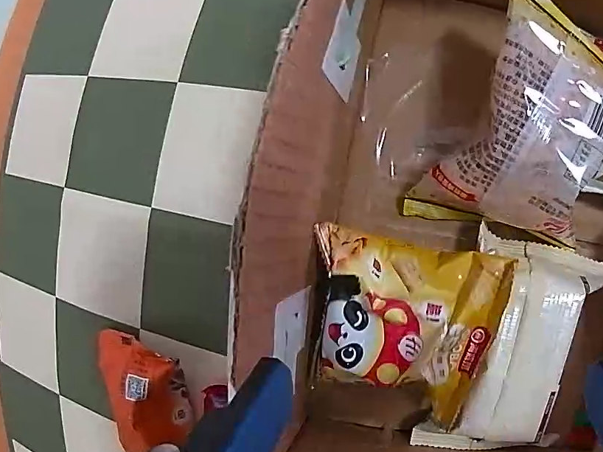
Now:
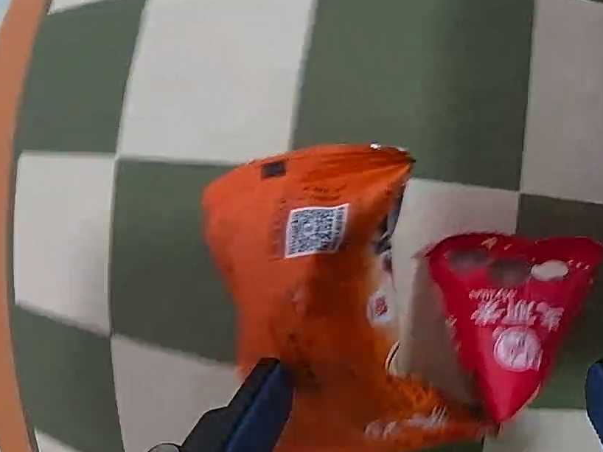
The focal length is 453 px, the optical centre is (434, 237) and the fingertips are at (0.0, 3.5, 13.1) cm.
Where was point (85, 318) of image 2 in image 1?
[44, 381]
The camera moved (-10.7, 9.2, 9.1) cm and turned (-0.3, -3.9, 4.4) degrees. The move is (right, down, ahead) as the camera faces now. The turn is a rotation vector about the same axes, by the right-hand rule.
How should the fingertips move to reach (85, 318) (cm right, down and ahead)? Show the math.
Match in image 1: (44, 381)
Lens distortion: too large to triangulate
Depth by eye ≈ 16.2 cm
Right of the camera ≈ -16.3 cm
Down from the camera ≈ 3.8 cm
Offset = (right, down, depth) − fingertips = (-16.3, 3.8, 16.2) − (0.0, 3.5, 13.1) = (-16.3, 0.3, 3.1) cm
Between the fingers? no
